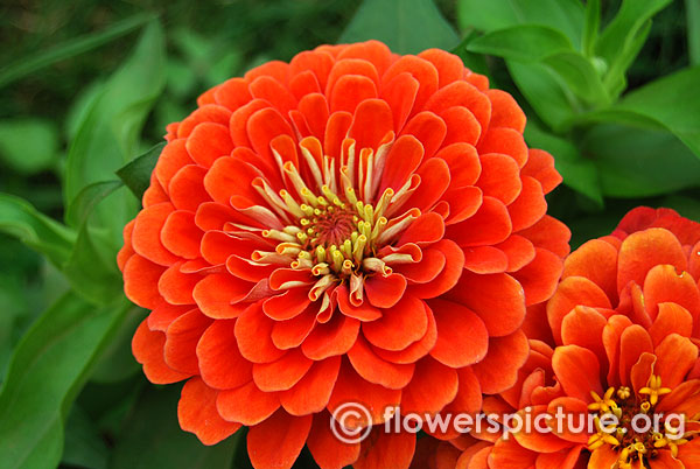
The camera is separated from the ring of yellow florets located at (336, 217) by 19 cm.
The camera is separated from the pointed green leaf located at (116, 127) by 23 cm.
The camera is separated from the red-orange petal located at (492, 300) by 16 cm.
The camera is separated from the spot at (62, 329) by 22 cm.
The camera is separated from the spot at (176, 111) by 29 cm.
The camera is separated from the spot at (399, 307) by 17 cm.
